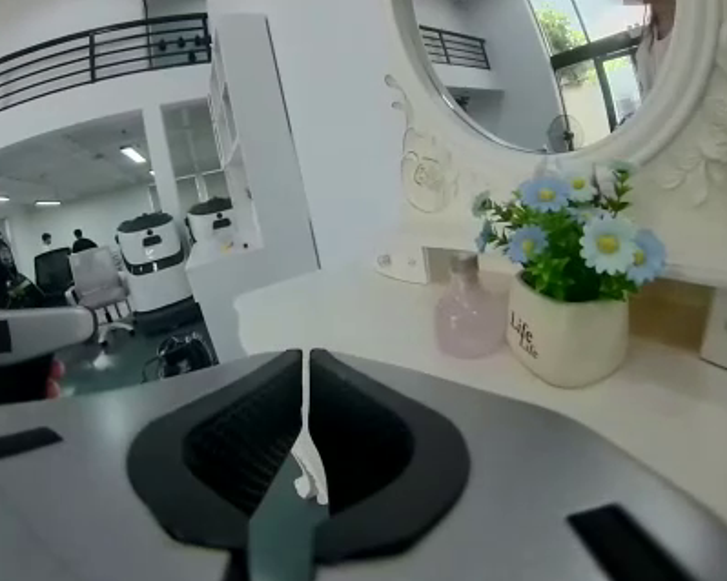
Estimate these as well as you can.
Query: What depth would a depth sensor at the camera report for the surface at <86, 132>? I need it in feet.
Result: The surface at <86, 132> sits about 6.4ft away.
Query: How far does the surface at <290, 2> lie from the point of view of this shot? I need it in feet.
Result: It's 2.1ft away.
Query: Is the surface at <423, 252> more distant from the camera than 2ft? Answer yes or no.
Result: No
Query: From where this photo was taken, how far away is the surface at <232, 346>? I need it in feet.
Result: I'd say 4.0ft.
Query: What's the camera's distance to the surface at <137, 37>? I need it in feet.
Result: Looks like 5.5ft.
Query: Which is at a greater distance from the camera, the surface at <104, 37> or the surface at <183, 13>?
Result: The surface at <183, 13> is the more distant one.
